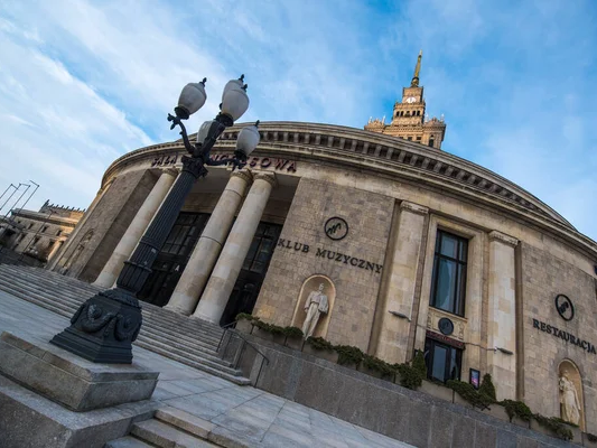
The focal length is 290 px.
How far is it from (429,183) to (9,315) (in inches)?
705

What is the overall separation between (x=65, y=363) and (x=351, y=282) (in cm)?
1281

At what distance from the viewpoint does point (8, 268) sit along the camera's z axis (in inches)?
628

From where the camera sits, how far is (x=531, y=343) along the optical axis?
14.6m

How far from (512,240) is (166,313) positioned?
18774mm

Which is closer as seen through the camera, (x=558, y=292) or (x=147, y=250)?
(x=147, y=250)

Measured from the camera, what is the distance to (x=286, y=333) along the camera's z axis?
10993 millimetres

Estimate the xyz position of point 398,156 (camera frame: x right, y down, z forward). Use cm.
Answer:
(635, -436, 1894)

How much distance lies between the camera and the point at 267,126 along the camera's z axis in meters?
21.1

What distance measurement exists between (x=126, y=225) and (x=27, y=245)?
139 ft

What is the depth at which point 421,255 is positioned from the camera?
1572cm

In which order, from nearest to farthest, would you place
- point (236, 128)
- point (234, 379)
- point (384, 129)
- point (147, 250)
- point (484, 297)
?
point (147, 250)
point (234, 379)
point (484, 297)
point (236, 128)
point (384, 129)

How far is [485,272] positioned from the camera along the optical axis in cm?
1617

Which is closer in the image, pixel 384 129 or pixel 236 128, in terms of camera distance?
pixel 236 128

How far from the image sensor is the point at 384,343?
13160mm

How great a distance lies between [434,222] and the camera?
16.7 meters

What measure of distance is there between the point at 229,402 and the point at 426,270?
511 inches

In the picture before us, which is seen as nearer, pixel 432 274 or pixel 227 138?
pixel 432 274

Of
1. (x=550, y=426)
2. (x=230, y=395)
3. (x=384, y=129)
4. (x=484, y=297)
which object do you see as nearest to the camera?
(x=230, y=395)

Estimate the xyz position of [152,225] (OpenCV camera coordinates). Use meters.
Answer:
(-2.15, 0.02, 4.21)

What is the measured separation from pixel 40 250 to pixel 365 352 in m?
56.1

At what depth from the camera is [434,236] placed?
53.7 feet

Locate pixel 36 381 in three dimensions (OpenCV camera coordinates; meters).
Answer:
(-2.28, 1.36, 2.45)
